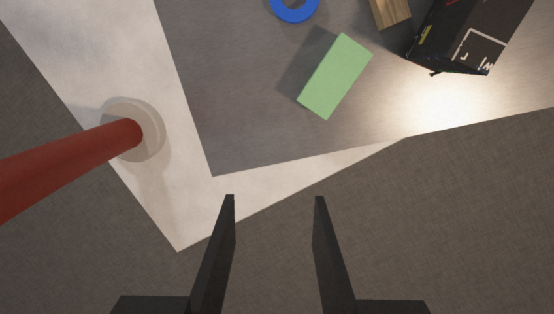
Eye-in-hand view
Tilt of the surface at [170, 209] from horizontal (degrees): 0°
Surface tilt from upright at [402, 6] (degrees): 90°
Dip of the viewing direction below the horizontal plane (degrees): 71°
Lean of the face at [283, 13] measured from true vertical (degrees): 90°
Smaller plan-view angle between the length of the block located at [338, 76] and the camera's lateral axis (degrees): 57°
